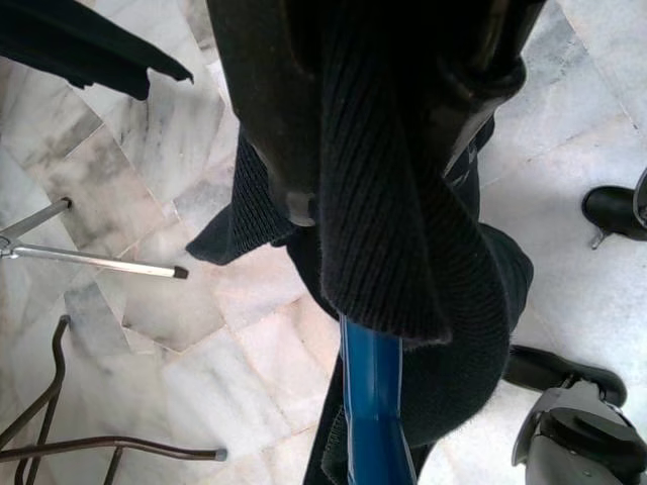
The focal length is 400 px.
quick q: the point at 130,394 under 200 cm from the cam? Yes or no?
Yes

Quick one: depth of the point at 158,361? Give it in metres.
0.983

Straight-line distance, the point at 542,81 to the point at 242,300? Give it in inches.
27.7

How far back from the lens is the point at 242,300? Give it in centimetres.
88.8

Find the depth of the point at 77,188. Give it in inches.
42.0

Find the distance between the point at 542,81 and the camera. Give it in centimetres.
64.4

